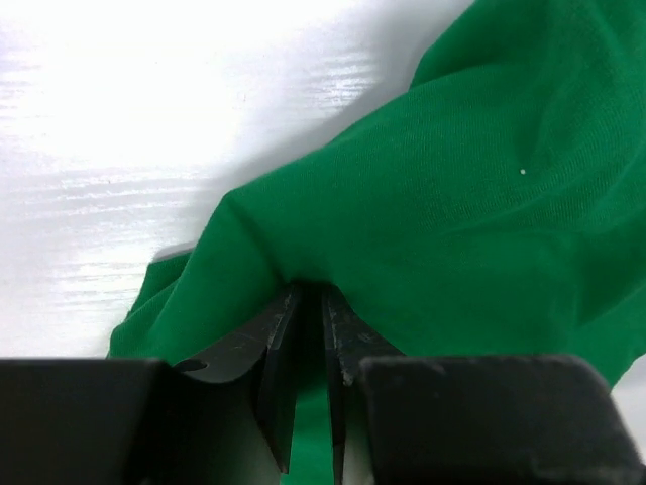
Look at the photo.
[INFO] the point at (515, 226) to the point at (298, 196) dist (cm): 8
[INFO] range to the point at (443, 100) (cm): 12
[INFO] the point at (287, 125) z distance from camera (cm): 14
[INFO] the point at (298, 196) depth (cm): 13
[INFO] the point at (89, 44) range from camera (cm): 13
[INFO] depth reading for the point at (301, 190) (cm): 13
